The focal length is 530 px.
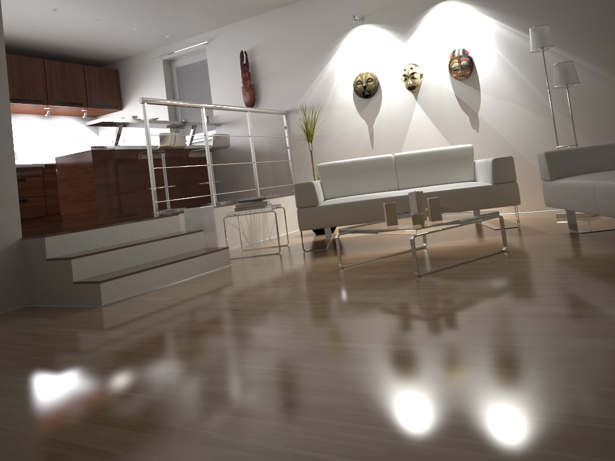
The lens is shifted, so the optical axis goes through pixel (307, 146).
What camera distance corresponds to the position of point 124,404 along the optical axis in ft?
5.05

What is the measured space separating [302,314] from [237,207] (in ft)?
7.78

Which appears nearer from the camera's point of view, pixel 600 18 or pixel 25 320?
pixel 25 320

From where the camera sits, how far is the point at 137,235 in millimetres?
4028

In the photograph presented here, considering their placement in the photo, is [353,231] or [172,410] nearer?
[172,410]

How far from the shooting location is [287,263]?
152 inches

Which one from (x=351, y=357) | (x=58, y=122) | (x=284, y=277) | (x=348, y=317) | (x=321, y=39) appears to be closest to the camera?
(x=351, y=357)

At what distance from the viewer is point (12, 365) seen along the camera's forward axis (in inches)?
83.0

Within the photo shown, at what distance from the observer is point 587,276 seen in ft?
7.73

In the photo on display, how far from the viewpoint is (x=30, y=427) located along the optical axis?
1465mm

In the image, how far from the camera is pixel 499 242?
359 centimetres

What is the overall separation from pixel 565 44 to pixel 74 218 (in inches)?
210

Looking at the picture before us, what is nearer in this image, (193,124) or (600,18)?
(600,18)

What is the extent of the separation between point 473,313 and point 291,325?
72 centimetres

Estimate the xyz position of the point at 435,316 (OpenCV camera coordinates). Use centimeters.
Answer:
(49, 66, 203)

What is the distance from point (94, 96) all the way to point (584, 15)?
6.39 m

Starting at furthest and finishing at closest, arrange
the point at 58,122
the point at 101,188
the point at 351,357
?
the point at 58,122, the point at 101,188, the point at 351,357

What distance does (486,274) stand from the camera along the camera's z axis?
2656 mm

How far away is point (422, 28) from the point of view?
5.70 m

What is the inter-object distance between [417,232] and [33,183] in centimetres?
566

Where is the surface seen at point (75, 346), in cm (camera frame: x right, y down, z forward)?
(-101, 87, 228)

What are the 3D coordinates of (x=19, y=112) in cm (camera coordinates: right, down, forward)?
(-400, -47, 730)

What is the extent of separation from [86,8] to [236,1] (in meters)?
1.67
